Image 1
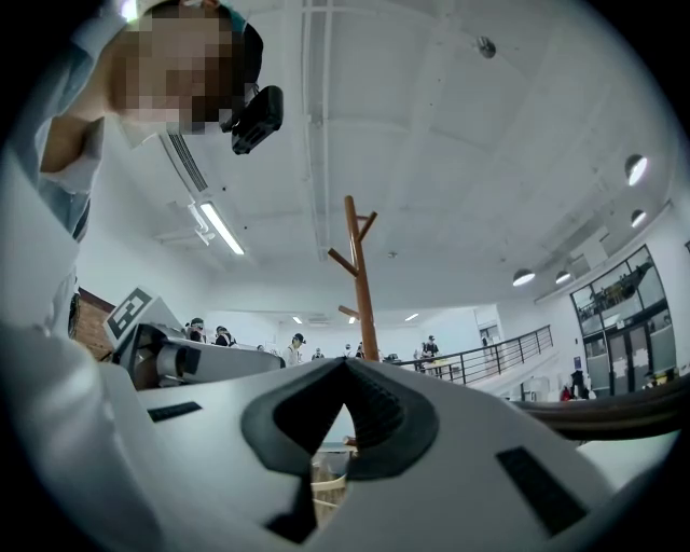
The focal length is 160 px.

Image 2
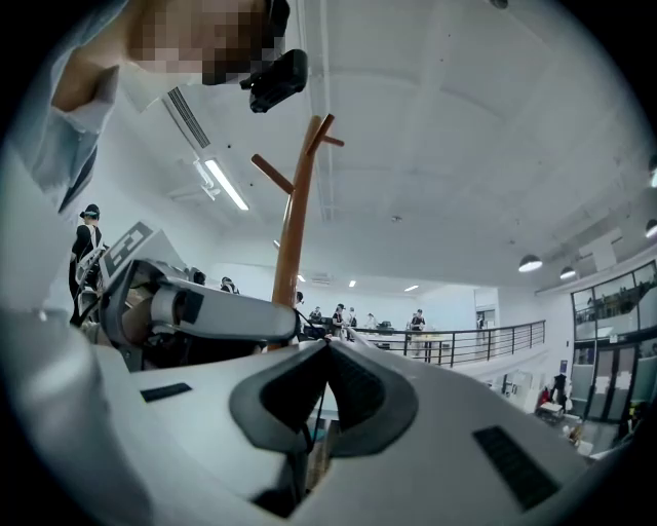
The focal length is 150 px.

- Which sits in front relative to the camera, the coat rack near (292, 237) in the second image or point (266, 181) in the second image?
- Pretty sure it's the coat rack near (292, 237) in the second image.
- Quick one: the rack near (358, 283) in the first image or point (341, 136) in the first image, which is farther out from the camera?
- I think point (341, 136) in the first image.
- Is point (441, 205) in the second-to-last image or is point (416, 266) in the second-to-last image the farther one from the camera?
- Point (416, 266) in the second-to-last image is the farther one.
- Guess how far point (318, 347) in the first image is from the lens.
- That's 408 centimetres.
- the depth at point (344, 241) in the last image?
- Approximately 343 centimetres.
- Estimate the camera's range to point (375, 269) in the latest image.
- I'd estimate 326 centimetres.
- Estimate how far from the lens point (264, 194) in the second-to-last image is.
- Point (264, 194) in the second-to-last image sits about 221 centimetres away.
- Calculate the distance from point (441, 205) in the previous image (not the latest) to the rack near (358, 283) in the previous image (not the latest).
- Roughly 308 centimetres in a straight line.
